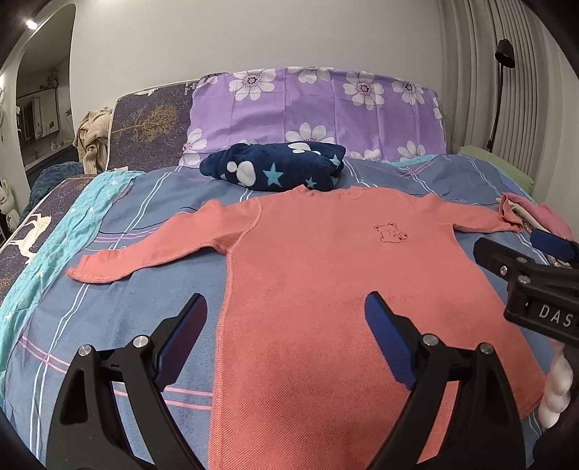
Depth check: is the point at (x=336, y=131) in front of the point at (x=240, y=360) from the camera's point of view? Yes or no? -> no
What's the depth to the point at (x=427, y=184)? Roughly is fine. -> 69cm
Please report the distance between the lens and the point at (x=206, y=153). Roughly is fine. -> 92cm
